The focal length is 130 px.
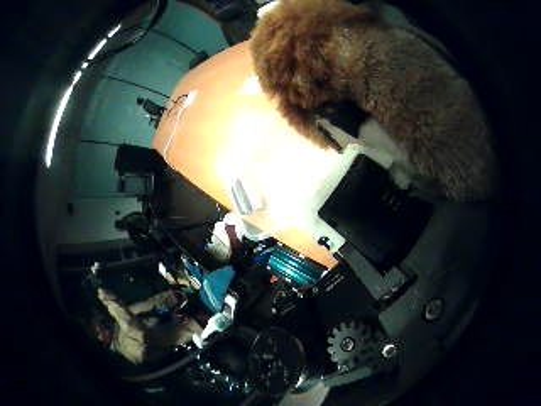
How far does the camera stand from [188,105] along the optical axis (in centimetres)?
89.2

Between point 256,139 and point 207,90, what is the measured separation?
92.3 centimetres

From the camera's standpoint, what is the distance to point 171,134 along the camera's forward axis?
1.018 m

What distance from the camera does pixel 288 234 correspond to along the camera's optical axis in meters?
0.482

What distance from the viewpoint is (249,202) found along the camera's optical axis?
0.412 m

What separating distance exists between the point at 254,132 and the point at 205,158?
50.2 centimetres

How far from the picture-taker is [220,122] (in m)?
0.662

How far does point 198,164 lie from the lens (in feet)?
2.446

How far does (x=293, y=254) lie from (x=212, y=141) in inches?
29.83

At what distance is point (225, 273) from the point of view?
527 millimetres

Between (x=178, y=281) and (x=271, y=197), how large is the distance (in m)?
0.902

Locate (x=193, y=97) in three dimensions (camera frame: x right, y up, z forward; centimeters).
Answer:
(-70.1, 95.4, 86.3)

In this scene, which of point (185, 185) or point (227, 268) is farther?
point (185, 185)

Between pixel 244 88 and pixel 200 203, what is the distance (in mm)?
1904

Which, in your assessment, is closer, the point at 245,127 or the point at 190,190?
the point at 245,127

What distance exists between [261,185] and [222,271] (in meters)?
0.443

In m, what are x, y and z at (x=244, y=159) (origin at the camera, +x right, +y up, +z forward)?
(-0.089, 0.145, 0.450)

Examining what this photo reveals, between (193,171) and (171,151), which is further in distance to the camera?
(171,151)

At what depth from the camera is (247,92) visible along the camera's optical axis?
576mm

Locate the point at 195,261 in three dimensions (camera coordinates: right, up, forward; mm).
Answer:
(-400, -338, 590)

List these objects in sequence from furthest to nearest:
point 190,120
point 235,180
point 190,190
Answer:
point 190,190
point 190,120
point 235,180

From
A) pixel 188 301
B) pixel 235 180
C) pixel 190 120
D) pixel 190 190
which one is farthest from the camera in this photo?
pixel 190 190

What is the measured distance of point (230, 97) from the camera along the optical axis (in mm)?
632
